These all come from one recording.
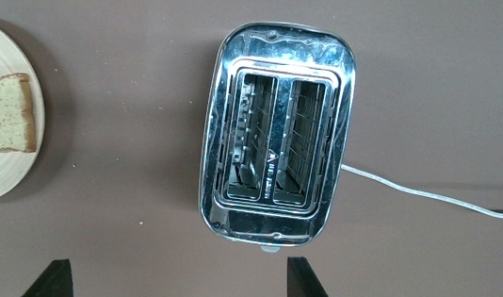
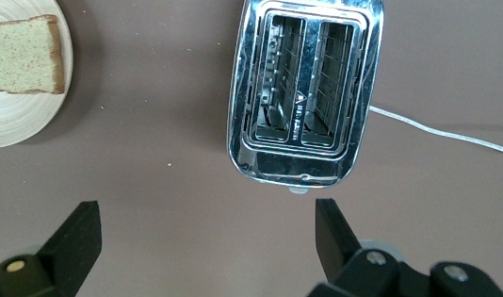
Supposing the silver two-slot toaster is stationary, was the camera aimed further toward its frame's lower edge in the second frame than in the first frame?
Yes.
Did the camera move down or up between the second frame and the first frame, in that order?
Up.
